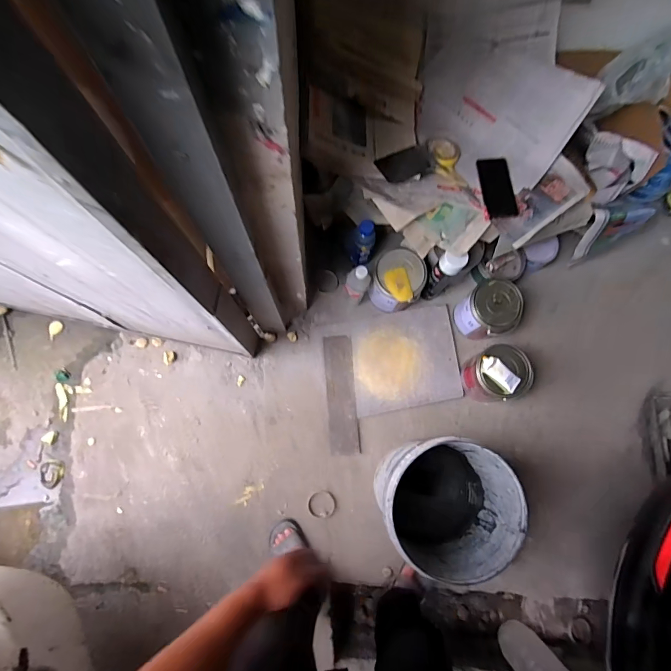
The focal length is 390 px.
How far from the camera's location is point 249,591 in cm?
45.6

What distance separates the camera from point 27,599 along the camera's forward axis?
71.9cm

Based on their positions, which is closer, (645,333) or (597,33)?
(597,33)

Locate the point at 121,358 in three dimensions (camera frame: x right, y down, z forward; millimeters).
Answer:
(-718, 89, 1322)

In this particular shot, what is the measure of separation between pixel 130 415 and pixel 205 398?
25.9cm

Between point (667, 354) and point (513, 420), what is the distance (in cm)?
59.4

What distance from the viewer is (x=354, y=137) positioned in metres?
0.993

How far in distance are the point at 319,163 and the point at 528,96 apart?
53.0 cm

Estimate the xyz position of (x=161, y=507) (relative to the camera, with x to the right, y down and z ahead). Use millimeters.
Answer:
(-537, 542, 1157)

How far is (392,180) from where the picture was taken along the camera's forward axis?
37.98 inches

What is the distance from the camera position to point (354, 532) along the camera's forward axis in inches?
43.20

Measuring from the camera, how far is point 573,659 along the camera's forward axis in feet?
3.883

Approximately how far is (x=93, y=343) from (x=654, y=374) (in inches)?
75.97

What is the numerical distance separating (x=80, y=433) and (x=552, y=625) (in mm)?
1766

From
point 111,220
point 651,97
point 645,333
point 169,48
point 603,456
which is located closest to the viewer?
point 169,48

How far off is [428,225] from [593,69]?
67.9 centimetres

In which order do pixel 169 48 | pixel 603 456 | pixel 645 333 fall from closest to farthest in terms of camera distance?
pixel 169 48, pixel 603 456, pixel 645 333

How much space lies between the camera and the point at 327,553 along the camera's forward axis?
107.7 cm

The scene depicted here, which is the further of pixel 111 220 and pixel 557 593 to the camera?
pixel 557 593

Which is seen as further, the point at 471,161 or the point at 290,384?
the point at 290,384

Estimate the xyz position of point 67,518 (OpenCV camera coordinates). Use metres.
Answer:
(-0.862, 0.599, 1.211)

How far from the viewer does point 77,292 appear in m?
0.934

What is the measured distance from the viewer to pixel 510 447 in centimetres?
122.3
